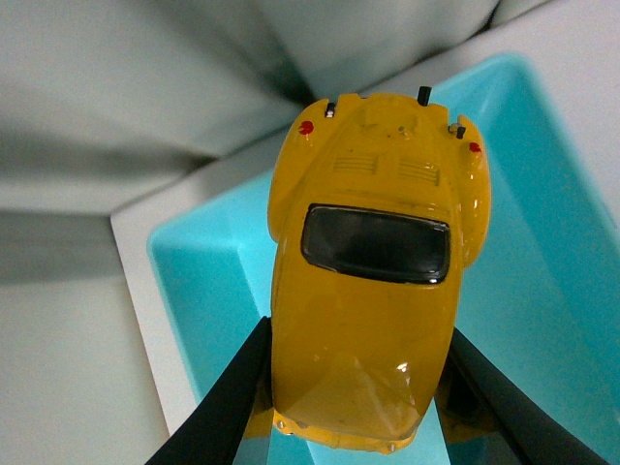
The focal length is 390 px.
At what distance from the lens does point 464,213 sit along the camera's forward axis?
2.98 inches

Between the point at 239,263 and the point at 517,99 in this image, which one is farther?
the point at 239,263

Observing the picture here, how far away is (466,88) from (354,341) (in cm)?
17.6

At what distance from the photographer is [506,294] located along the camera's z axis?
27.3 centimetres

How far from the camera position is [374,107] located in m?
0.079

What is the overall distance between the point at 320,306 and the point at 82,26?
13.1 cm

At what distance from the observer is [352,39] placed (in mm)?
214

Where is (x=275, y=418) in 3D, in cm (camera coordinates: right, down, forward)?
(-0.8, 4.0, 8.5)

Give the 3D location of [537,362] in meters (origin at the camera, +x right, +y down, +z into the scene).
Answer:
(0.158, 0.087, 0.266)

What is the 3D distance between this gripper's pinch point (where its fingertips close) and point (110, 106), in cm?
15.8

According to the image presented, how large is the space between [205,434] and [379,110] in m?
0.067

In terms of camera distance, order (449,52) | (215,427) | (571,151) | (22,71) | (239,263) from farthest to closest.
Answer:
(239,263), (449,52), (571,151), (22,71), (215,427)

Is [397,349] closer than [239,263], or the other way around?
[397,349]

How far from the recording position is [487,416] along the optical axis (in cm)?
6.8

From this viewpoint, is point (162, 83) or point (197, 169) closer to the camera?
point (162, 83)

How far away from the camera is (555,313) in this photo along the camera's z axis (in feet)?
0.860

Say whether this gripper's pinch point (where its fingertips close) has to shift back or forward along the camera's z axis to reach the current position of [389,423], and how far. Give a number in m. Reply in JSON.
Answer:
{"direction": "back", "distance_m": 0.026}

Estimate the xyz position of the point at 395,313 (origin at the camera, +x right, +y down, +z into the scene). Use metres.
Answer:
(0.016, 0.014, 0.070)

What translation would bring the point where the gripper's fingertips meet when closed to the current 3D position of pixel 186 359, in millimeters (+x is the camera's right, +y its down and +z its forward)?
(-87, 56, 143)

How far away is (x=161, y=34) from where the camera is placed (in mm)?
153

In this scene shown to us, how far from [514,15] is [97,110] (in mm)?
280

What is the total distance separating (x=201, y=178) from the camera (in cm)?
33.9

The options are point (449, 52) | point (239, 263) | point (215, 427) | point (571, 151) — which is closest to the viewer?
point (215, 427)

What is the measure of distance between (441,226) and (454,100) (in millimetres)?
161

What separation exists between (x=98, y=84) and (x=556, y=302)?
0.977ft

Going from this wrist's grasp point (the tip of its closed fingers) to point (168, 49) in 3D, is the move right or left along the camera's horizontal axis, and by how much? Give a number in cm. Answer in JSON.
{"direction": "left", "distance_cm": 6.9}

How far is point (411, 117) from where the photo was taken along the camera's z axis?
0.254 feet
